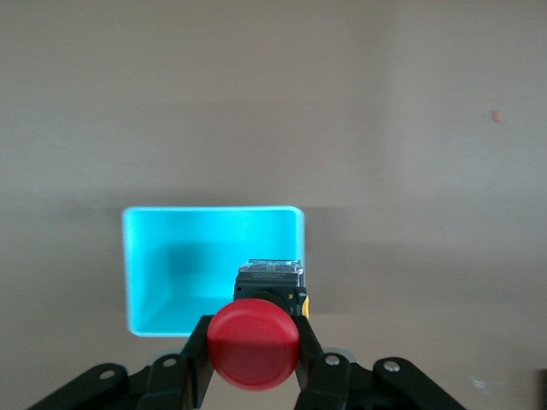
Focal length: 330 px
Input: Looking at this photo, what's the depth of the spot at pixel (x=180, y=307) in centimetres?
Output: 31.9 cm
Input: How far apart are the spot at pixel (x=90, y=18) and the spot at pixel (x=83, y=235) in real space, point to point in centimetres?
Output: 21.6 cm
Input: Between the spot at pixel (x=122, y=361) and the spot at pixel (x=180, y=307), how far is it in centimetres?
Output: 10.4 cm
Input: I'd like to know the distance between the spot at pixel (x=521, y=82) and the spot at pixel (x=239, y=181). (Unit: centimetres)
Output: 29.2 cm
